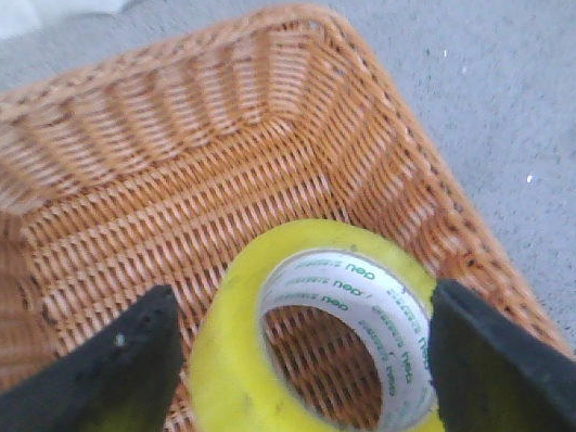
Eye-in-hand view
Query: how far the brown wicker basket at [112, 178] from gripper fingers
Report lengths in cm. Tell me briefly.
Result: It's 21.5 centimetres.
Query: Does the tape at [334, 267] lie on the left-hand or right-hand side of the gripper? Tell me briefly.
Result: Right, judging by the image.
Query: Along the approach axis, how far is the tape at [334, 267] ahead of the jaws, in cm? Tell me briefly.
Result: Looks like 11.1 centimetres.
